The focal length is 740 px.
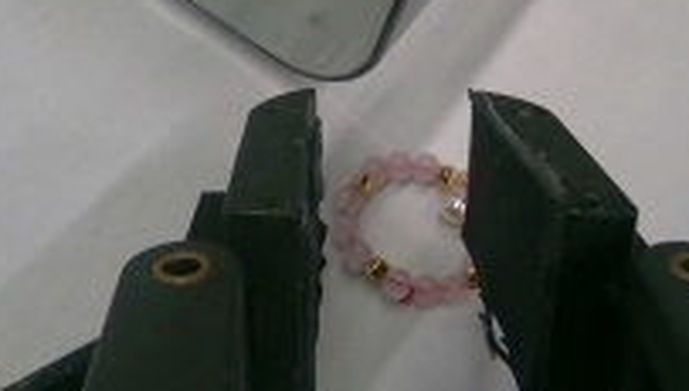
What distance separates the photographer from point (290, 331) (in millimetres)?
77

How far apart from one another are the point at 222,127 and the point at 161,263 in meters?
0.053

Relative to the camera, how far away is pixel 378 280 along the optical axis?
114 millimetres

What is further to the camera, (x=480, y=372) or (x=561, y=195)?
(x=480, y=372)

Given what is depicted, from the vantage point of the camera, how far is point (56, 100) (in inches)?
4.54

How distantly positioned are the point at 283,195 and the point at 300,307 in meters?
0.012

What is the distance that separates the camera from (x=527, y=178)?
0.077m

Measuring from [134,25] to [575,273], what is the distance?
0.087m

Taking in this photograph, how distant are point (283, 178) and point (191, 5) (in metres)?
0.062

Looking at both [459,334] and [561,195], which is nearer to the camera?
[561,195]

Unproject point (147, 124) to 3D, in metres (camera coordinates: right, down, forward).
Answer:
(-0.032, -0.012, 0.117)

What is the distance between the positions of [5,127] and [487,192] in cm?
7.4

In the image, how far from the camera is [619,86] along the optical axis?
0.463 ft

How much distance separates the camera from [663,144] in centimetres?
13.7

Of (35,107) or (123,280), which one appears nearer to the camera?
(123,280)

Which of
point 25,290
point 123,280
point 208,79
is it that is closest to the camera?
point 123,280

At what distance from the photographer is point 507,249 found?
8.3 cm

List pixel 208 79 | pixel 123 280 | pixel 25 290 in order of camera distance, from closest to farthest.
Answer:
pixel 123 280
pixel 25 290
pixel 208 79

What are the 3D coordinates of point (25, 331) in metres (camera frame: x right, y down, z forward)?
(-0.043, 0.018, 0.100)

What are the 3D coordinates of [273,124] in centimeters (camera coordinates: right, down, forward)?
(-0.9, -0.9, 9.2)

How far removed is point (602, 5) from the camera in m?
0.150

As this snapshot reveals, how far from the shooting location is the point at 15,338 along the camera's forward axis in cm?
9.9
